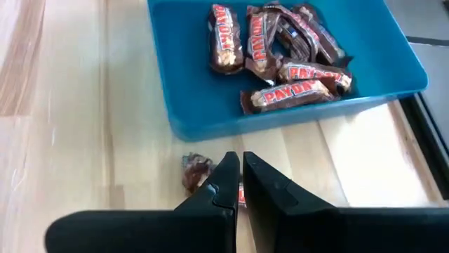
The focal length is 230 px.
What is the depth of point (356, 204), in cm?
22.9
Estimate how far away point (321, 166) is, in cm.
23.4
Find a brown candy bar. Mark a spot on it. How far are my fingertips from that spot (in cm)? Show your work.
Where the fingertips would meet: at (246, 165), depth ~ 10.9 cm
Brown candy bar: at (226, 53), depth ~ 22.4 cm
Ahead = object depth - fingertip depth = 22.4 - 10.9 = 11.5 cm
Right of the fingertips ~ -0.7 cm
Down from the fingertips ~ -9.0 cm
Straight-line distance = sqrt(ahead**2 + right**2 + down**2) = sqrt(11.5**2 + (-0.7)**2 + (-9.0)**2) = 14.6 cm
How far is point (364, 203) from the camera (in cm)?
23.2
